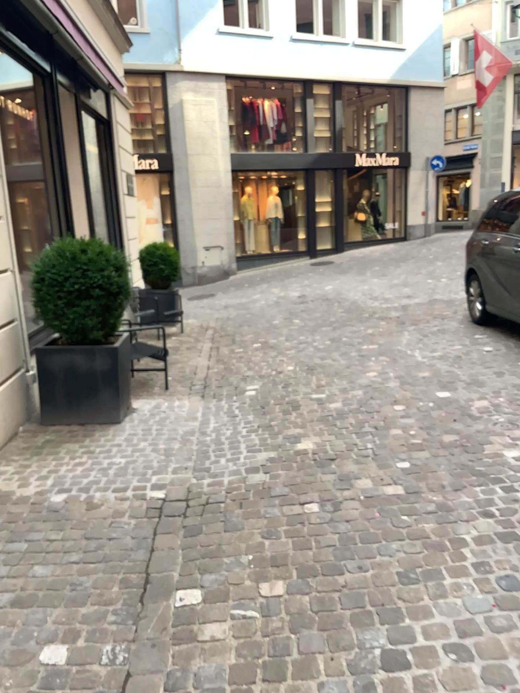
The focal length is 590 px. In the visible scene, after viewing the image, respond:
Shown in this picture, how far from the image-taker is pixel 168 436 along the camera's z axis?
4.11 m

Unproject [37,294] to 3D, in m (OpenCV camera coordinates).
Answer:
(-1.63, -0.38, 4.29)

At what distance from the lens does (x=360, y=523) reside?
268cm

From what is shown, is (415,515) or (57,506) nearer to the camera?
(415,515)

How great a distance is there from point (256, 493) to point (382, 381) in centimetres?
210

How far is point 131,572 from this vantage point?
246 cm

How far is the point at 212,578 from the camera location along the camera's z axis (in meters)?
2.39

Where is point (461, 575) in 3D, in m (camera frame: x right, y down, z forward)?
(0.77, 0.87, 2.25)

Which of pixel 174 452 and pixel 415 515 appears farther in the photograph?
pixel 174 452

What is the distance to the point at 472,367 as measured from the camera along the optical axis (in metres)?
4.92

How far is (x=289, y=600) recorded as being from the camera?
7.25 ft

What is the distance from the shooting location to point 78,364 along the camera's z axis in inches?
170

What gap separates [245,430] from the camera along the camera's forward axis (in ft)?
13.5

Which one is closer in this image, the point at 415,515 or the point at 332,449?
the point at 415,515

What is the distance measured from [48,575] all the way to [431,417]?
2572mm

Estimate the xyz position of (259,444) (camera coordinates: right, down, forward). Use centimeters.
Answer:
(-1, 64, 382)

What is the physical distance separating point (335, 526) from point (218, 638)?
2.68 ft

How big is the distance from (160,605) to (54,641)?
0.39 meters

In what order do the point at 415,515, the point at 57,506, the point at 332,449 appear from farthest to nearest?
the point at 332,449
the point at 57,506
the point at 415,515

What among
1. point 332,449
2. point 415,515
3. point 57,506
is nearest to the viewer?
point 415,515

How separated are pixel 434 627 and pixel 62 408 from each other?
3.23 m

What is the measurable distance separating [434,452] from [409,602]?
4.49 feet

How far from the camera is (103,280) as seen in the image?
4302 mm
